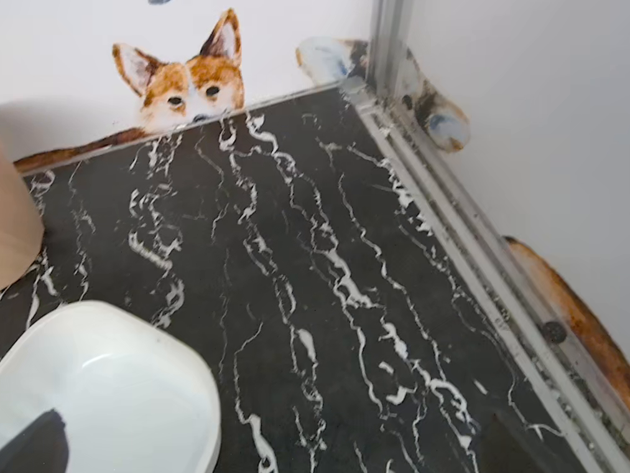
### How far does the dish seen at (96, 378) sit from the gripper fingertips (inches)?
11.9 in.

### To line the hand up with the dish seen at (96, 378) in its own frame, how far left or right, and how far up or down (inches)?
5.8 in left, then 7.5 in down.

